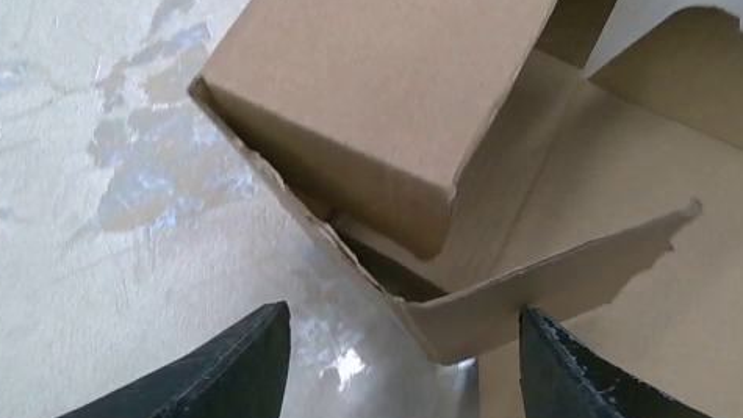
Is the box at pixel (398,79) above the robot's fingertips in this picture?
Yes.

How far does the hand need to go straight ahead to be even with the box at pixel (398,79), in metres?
0.017 m.

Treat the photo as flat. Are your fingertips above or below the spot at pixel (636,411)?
Above.

